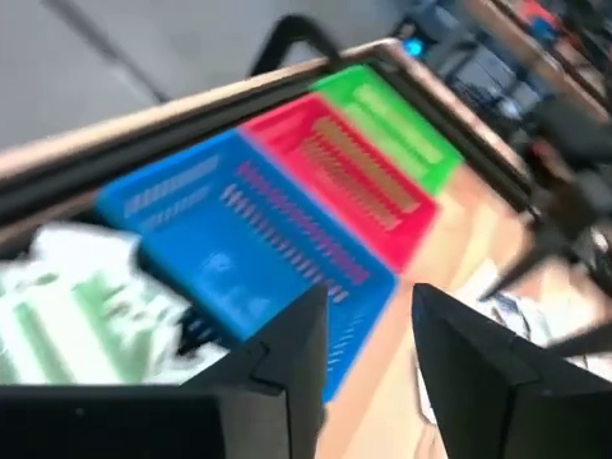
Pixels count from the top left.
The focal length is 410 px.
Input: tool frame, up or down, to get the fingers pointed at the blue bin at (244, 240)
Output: The gripper should go down.
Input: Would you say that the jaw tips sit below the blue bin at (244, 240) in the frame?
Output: Yes.
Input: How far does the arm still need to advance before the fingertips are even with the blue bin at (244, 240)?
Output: About 18.2 cm along the axis.
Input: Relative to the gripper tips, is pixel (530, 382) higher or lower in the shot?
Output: Pixel (530, 382) is lower in the shot.
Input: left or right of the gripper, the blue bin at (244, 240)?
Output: Confirmed: left.
